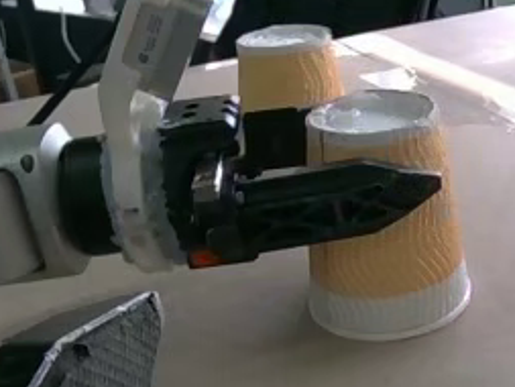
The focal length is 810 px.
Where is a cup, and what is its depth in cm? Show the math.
Position in the image: (288, 62)
Edges: (239, 72), (336, 61)
Span in the image = √((336 - 239)² + (72 - 61)²) = 98 px
Actual span ≈ 5.5 cm
Depth = focal length · actual span / span in the image = 810 · 5.5 / 98 = 45.5 cm
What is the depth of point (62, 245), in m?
0.31
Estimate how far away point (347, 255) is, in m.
0.32
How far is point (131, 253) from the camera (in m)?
0.30
